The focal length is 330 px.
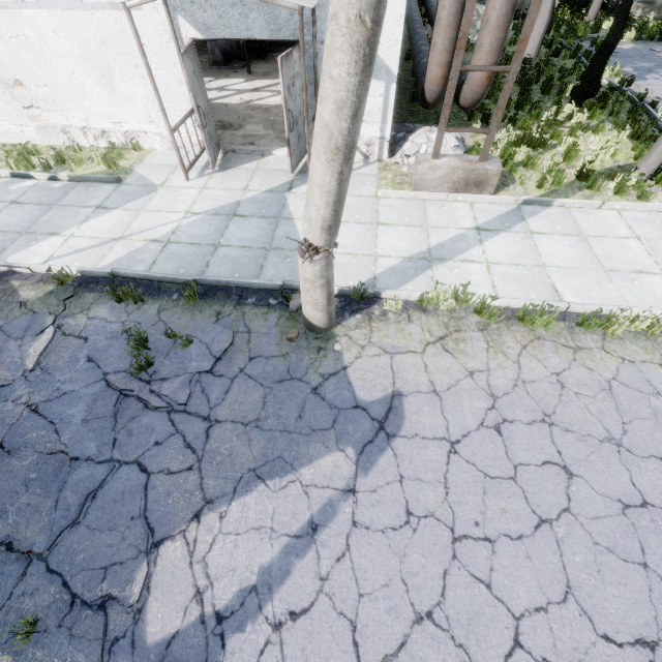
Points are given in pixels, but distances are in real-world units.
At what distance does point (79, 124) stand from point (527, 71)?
46.6 ft

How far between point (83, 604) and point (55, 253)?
5818 millimetres

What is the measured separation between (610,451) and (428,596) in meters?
2.73

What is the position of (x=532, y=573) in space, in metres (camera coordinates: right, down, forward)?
(1.94, 2.34, 3.19)

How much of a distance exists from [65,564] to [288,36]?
9.14m

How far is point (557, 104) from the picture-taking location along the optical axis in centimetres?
1033

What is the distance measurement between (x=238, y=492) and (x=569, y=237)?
7.22m

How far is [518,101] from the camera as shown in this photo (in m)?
10.2

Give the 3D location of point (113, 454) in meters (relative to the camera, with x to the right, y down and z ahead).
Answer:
(-2.57, 1.46, 3.91)

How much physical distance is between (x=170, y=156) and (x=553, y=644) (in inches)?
436

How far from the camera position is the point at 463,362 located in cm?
466

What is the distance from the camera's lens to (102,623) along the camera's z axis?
2961 mm

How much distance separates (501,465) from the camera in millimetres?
3803

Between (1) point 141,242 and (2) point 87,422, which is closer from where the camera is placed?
(2) point 87,422

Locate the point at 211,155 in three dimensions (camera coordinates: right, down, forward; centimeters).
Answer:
(-282, -414, 781)

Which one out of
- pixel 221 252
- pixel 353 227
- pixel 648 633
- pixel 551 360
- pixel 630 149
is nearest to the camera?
pixel 648 633

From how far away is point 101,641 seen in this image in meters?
2.88

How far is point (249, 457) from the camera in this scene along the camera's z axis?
3.88m

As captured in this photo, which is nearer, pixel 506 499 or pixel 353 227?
pixel 506 499

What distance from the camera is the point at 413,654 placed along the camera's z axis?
9.36 ft

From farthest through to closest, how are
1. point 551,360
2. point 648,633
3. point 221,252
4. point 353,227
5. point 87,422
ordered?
point 353,227, point 221,252, point 551,360, point 87,422, point 648,633

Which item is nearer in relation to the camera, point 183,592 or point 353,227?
point 183,592

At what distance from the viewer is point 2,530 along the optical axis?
342 cm
